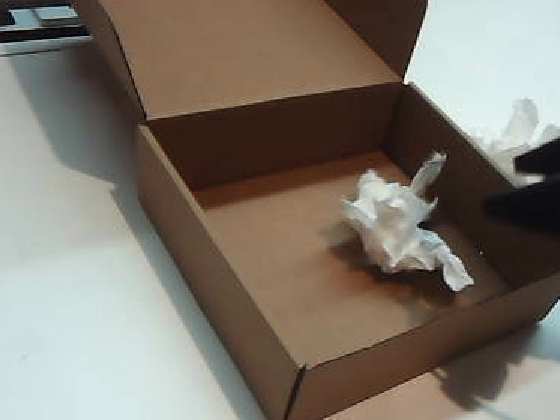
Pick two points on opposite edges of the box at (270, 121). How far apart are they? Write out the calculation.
True span ≈ 22.2 cm
Edge pixels: (140, 198), (417, 36)
Span in the image = √((417 − 140)² + (198 − 36)²) = 321 px
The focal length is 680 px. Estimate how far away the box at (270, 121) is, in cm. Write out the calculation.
Depth = focal length × true span / span in the image = 680 × 22.2 / 321 = 47.0 cm
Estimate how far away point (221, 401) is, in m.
0.353
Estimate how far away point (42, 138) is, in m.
0.452
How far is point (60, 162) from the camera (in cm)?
44.1
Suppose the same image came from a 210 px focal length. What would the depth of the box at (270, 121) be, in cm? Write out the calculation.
Depth = focal length × true span / span in the image = 210 × 22.2 / 321 = 14.5 cm
